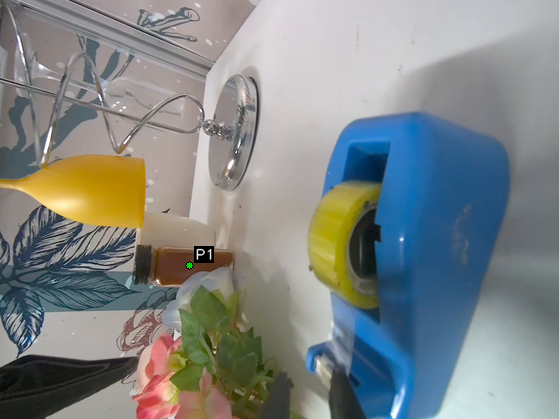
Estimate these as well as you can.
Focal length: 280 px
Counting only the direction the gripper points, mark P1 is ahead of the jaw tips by 209 mm.
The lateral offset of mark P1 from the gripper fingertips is 143 mm left.
